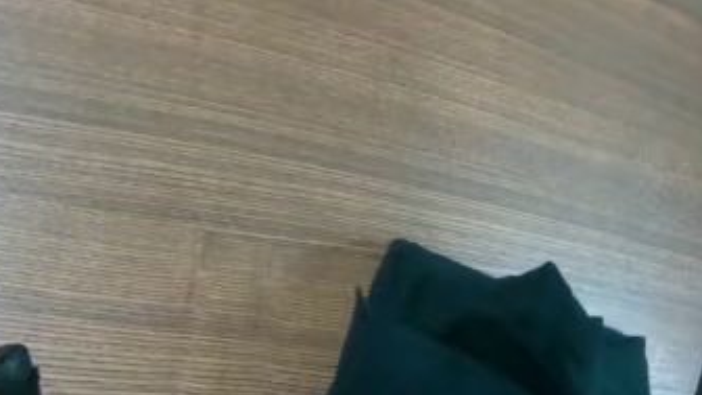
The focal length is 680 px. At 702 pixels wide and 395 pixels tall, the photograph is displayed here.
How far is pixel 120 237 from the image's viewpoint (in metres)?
0.333

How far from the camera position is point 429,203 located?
415mm

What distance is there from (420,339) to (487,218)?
0.357 ft

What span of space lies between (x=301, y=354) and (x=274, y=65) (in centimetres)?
16.2

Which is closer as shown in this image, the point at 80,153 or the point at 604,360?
the point at 80,153

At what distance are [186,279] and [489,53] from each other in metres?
0.262

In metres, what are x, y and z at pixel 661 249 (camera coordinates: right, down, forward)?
(0.227, 0.038, 0.493)

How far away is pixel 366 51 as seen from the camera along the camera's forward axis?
0.425 meters

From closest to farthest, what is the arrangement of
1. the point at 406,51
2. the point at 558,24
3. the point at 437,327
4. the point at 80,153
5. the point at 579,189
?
the point at 80,153 < the point at 437,327 < the point at 406,51 < the point at 579,189 < the point at 558,24

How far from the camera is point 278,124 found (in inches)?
15.18

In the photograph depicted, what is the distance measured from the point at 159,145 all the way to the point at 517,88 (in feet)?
0.827

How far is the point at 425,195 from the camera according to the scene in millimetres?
415

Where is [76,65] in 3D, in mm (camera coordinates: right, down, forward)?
(-139, -67, 344)

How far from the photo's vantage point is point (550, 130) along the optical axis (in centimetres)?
47.6

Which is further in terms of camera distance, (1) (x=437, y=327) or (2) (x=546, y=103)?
(2) (x=546, y=103)

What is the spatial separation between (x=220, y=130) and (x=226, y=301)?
91 millimetres

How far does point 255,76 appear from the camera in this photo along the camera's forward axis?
1.267 feet

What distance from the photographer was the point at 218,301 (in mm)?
345

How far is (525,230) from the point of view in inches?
17.39

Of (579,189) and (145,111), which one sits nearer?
(145,111)

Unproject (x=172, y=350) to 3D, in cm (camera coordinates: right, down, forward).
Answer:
(-8.4, 7.1, 33.0)

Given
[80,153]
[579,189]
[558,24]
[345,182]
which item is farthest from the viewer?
[558,24]

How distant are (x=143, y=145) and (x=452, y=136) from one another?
0.632ft
